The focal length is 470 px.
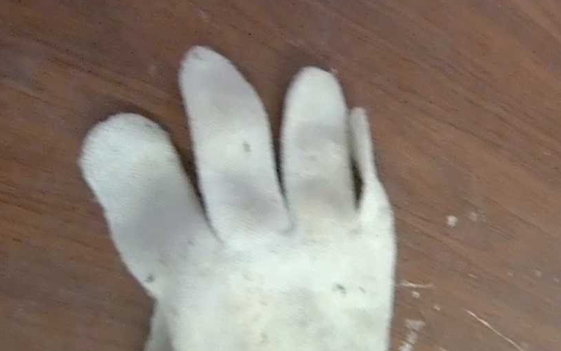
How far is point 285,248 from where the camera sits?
0.19m

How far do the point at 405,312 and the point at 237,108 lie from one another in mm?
118

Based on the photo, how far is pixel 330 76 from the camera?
20.9cm

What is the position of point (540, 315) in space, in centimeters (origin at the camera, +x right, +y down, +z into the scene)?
(14.3, 7.2, 23.3)

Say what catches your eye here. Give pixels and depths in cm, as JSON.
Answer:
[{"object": "white glove", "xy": [258, 297], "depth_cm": 18.9}]

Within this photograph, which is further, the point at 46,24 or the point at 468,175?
the point at 468,175

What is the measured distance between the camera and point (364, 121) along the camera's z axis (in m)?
0.21

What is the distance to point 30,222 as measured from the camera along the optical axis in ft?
0.61

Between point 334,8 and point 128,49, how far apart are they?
0.288 ft

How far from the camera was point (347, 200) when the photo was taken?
0.652 ft

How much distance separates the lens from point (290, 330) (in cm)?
19.7

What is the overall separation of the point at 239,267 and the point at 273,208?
2.4cm

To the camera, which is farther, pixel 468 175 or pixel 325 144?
pixel 468 175

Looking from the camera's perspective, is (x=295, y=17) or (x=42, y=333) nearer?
(x=42, y=333)

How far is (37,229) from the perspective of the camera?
0.616ft

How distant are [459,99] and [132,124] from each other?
150 millimetres

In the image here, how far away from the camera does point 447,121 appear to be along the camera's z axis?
224 mm

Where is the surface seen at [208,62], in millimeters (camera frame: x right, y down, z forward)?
(-26, -42, 195)
